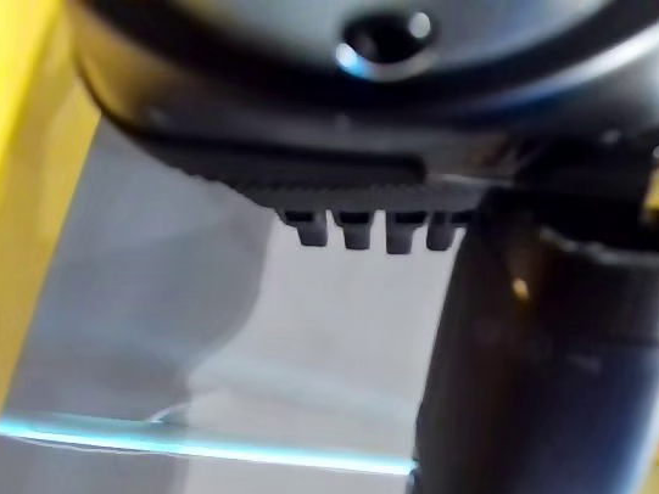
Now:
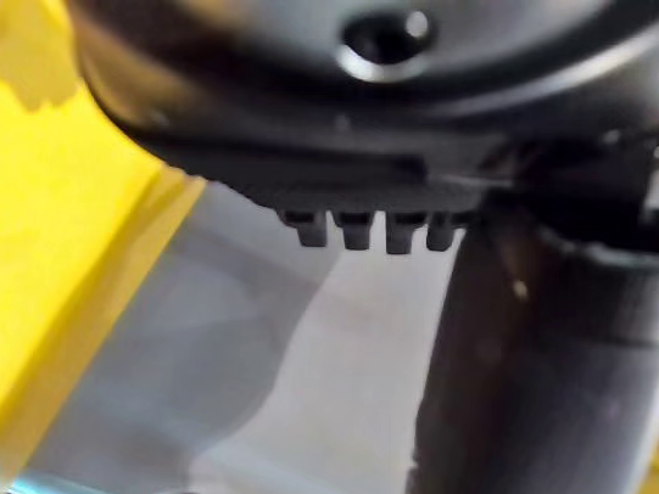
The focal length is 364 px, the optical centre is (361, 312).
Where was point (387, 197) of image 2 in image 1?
on the gripper
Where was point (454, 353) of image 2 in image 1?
on the gripper
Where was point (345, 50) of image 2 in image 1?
moved
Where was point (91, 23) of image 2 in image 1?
on the gripper
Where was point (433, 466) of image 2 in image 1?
on the gripper
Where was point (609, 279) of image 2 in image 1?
on the gripper
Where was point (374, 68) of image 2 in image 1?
moved
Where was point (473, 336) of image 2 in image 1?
on the gripper
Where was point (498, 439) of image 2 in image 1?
on the gripper
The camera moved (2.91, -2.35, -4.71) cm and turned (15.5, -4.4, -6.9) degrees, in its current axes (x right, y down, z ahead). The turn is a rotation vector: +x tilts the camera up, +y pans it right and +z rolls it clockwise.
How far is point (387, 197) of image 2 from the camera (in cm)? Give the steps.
In image 1: it moves with the camera, so can't triangulate
Estimated depth: about 6.6 cm
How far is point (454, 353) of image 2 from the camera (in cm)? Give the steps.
In image 1: it moves with the camera, so can't triangulate
Estimated depth: about 6.2 cm
